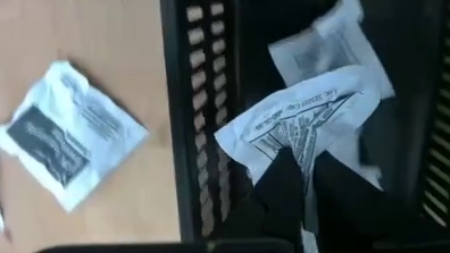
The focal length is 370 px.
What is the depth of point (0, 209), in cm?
17.5
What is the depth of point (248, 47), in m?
0.151
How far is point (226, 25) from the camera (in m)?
0.139
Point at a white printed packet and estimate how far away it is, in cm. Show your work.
Location: (71, 134)
Endpoints: (26, 94), (108, 172)
Apparent size = sqrt((108 - 26)^2 + (172 - 94)^2) = 113 px
Actual size ≈ 4.8 cm
Distance = focal length * actual size / apparent size = 370 * 4.8 / 113 = 15.7 cm
